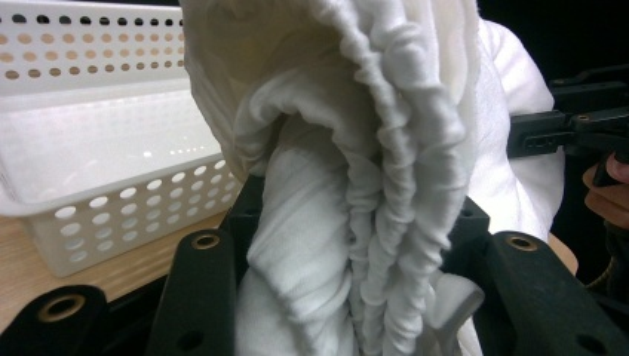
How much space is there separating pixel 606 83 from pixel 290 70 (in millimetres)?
234

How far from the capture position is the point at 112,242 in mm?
205

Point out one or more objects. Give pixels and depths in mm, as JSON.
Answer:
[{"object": "folds", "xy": [349, 192], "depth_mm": 67}]

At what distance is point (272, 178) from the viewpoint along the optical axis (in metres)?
0.075

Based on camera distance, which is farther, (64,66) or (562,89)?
(64,66)

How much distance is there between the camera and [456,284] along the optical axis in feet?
0.225

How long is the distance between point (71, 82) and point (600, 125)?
1.357 ft

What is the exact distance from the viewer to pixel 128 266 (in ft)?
0.720

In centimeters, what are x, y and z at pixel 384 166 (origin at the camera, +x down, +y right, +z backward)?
(-0.2, 1.3, -6.0)

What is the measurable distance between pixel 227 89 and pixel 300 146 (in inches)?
1.20

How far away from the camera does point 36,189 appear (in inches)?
9.17

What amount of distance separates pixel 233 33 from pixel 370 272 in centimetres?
6.4

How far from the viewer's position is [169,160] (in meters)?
0.295

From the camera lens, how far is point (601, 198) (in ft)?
0.686

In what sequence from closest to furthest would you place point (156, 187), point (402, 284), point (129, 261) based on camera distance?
point (402, 284)
point (156, 187)
point (129, 261)

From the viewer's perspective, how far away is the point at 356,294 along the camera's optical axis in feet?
0.231

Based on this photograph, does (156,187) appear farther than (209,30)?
Yes

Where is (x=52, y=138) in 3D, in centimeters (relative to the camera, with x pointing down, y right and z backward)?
(-3.3, -22.0, -26.8)
